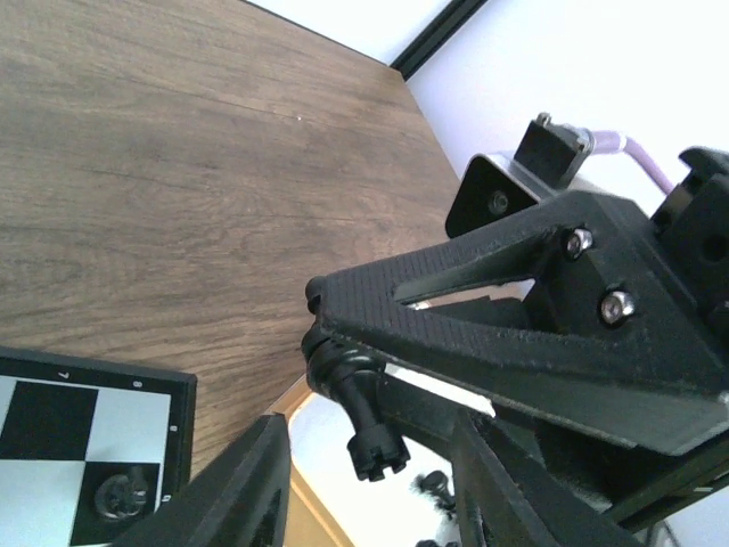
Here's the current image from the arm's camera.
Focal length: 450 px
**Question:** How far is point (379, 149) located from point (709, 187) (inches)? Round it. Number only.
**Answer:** 19

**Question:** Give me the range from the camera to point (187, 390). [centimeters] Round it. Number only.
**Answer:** 23

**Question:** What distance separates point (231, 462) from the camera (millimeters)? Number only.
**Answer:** 70

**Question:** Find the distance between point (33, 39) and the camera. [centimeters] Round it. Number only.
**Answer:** 29

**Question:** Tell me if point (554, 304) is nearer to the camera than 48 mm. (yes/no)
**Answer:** no

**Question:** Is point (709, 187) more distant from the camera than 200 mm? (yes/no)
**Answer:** no

